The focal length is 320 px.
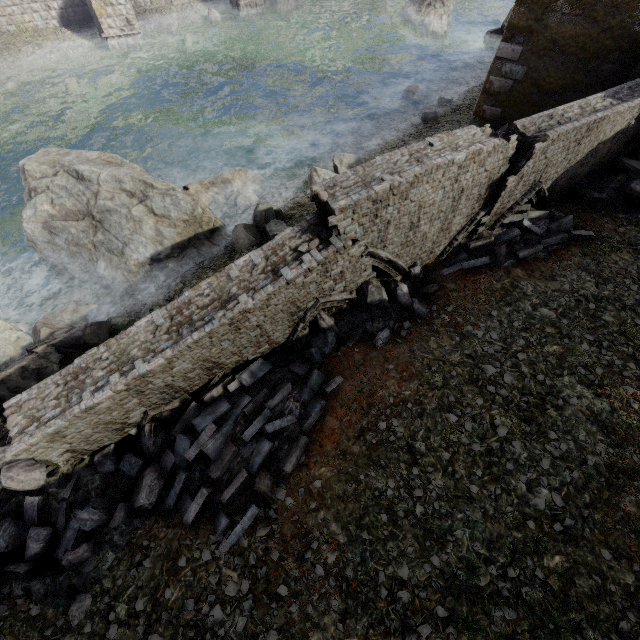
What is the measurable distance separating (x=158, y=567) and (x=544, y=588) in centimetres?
614

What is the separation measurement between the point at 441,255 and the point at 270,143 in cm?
1332

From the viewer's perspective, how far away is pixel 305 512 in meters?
5.56

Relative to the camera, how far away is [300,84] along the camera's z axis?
66.5ft

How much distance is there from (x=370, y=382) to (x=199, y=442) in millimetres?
3519

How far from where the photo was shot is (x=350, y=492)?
18.1 ft

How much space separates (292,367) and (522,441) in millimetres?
4686

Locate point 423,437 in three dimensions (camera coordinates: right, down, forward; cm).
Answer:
(196, 223, 607)

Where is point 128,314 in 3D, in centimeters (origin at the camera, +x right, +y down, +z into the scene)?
(-581, -17, 970)

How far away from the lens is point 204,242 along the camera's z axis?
10.9 meters

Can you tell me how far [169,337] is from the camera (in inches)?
219

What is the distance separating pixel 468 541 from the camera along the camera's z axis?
5219 millimetres

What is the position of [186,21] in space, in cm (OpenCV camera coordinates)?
(-959, -2144, 2298)

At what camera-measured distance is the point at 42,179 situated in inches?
433

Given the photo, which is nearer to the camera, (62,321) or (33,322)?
(62,321)

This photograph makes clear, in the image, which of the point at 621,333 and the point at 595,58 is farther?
the point at 595,58

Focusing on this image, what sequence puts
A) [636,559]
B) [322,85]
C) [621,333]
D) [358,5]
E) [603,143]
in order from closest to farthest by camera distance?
[636,559] → [621,333] → [603,143] → [322,85] → [358,5]

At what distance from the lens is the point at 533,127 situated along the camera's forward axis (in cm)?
707

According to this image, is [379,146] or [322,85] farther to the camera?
[322,85]

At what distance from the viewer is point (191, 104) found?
1941 centimetres

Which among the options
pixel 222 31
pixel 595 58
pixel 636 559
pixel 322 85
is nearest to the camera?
pixel 636 559

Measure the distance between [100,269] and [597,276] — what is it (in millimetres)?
14544

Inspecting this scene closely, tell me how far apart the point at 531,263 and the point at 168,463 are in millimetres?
9434
